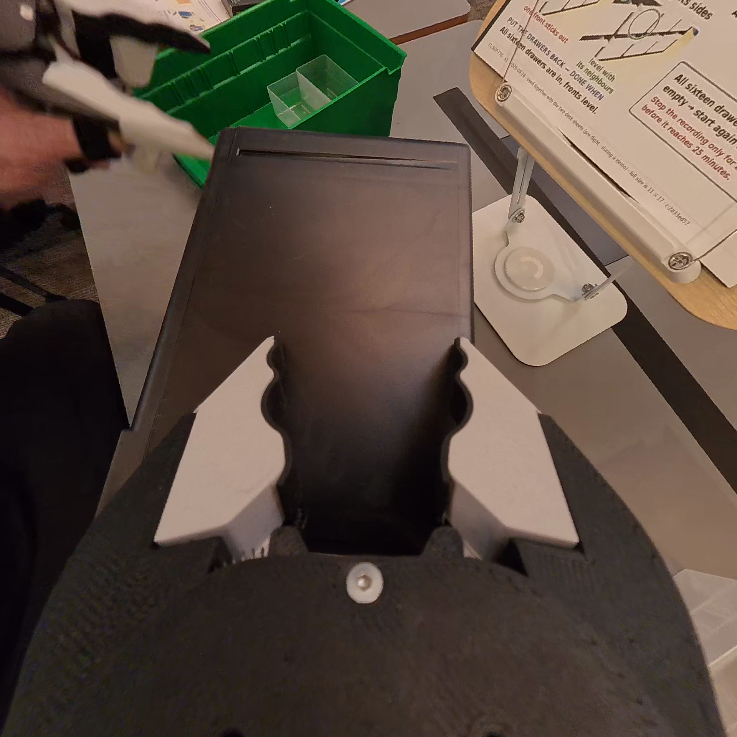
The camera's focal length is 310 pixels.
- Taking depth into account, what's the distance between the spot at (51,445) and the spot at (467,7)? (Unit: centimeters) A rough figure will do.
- 95 centimeters
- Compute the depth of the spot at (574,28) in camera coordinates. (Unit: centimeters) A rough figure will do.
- 24 centimeters
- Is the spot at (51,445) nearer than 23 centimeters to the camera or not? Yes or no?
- no
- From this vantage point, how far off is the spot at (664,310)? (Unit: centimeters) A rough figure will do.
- 39 centimeters
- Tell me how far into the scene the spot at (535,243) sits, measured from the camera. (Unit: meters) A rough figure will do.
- 0.41 meters
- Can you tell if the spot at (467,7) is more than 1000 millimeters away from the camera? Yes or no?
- no
